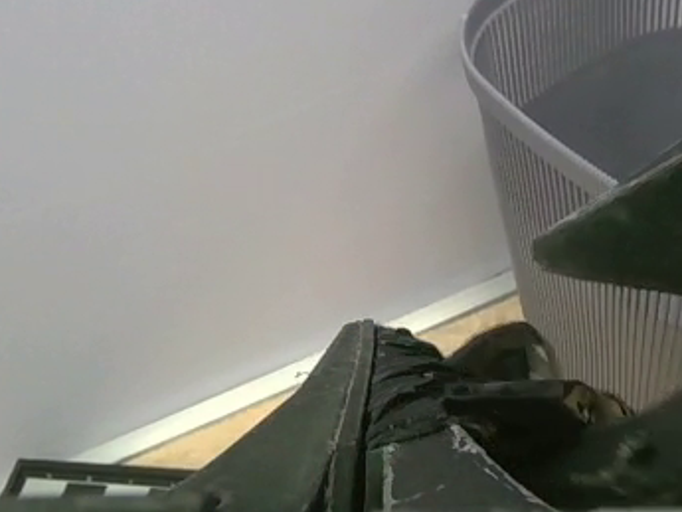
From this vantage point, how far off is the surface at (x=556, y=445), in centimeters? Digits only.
13.4
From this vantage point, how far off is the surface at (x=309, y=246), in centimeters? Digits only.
60.0
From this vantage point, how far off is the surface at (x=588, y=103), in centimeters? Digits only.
54.7
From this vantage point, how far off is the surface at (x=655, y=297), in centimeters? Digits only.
39.1
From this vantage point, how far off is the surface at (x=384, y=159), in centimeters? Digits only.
56.0
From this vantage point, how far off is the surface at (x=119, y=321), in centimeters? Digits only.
59.5
